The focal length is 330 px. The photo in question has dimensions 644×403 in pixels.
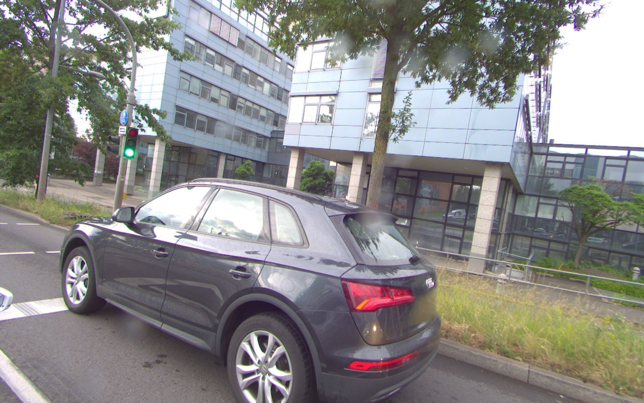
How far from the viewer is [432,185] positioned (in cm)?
2342

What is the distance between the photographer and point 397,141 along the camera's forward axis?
621 cm

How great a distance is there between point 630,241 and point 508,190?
35.8 ft

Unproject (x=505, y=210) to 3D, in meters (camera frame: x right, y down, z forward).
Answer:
(12.19, -0.01, 22.15)

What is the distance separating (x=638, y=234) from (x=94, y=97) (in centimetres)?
3428

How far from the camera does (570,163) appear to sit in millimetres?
26424

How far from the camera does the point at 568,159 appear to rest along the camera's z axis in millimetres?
26616

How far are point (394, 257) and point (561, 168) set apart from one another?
3630cm

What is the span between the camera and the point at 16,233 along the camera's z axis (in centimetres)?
789

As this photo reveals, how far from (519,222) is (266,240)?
98.2 feet

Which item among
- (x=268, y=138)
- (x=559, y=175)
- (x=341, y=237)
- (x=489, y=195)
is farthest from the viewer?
(x=268, y=138)

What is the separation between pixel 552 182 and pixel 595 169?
289cm

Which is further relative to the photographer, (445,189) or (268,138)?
(268,138)

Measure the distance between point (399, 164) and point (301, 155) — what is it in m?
6.81

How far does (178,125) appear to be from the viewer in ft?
109

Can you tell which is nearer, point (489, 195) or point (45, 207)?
point (45, 207)

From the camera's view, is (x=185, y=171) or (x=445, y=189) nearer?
(x=445, y=189)

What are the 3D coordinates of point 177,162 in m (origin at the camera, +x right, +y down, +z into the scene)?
(-17.84, -5.61, 40.38)

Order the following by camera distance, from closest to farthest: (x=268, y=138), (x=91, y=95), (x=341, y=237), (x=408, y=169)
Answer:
1. (x=341, y=237)
2. (x=91, y=95)
3. (x=408, y=169)
4. (x=268, y=138)

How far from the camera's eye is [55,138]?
47.3ft

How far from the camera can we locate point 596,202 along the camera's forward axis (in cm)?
1774

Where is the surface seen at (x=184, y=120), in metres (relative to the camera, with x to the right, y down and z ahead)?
(-16.79, -10.44, 40.03)

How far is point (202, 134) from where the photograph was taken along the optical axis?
35.8m
